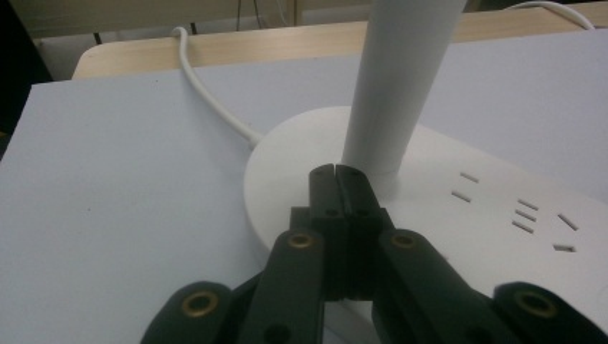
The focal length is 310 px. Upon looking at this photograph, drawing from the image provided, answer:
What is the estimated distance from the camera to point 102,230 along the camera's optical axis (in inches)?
5.69

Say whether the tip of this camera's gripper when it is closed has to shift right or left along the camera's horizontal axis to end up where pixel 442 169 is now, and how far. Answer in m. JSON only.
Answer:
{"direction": "right", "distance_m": 0.050}

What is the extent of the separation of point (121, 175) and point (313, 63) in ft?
0.519

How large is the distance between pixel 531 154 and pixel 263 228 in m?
0.173

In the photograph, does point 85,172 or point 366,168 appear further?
point 85,172

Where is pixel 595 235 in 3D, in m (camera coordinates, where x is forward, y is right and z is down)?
(0.117, 0.111, 0.024)

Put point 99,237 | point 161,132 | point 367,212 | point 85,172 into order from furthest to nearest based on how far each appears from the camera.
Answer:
point 161,132 > point 85,172 > point 99,237 > point 367,212

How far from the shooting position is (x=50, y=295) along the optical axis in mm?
124

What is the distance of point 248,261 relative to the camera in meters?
0.136

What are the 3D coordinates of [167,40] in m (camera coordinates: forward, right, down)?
(0.305, -0.134, -0.129)

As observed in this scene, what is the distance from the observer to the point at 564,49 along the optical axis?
0.907 feet

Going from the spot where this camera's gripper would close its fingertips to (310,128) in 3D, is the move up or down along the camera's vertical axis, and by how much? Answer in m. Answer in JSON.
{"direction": "up", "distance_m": 0.028}

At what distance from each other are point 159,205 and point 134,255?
2.7 cm

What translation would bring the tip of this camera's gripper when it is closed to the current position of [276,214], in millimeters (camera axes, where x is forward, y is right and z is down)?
(5, -21, 10)

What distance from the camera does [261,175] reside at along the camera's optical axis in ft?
0.426

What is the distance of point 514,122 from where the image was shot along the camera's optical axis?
206mm

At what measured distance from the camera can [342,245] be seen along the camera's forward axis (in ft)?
0.248

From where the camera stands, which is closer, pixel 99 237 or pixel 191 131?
pixel 99 237

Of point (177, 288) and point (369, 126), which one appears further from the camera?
point (177, 288)

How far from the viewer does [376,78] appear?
8.7cm

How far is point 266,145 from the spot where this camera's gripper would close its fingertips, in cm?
4.4

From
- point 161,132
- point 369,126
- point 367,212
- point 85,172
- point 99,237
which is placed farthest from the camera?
point 161,132

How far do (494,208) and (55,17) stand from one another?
1587 millimetres

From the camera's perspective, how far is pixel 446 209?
0.121m

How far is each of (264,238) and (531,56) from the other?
0.951 feet

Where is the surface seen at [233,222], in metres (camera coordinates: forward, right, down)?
(0.148, -0.033, 0.025)

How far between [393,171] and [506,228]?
5.8cm
